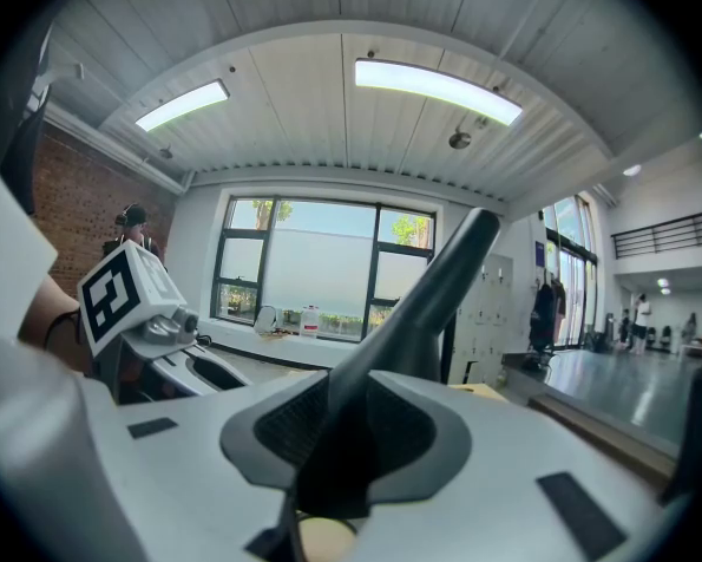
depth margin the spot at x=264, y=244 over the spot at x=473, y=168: 2.7 feet.
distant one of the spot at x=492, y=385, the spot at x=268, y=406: The spot at x=492, y=385.
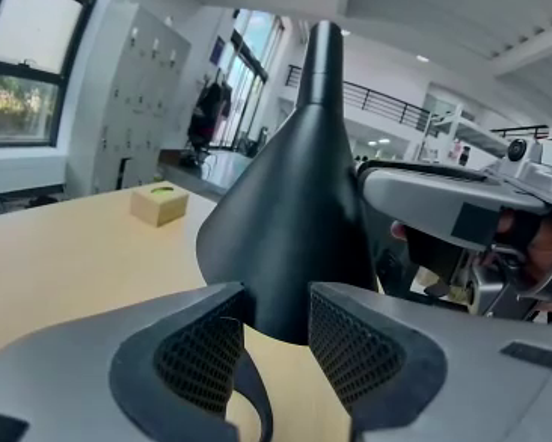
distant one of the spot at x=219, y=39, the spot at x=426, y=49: The spot at x=219, y=39.
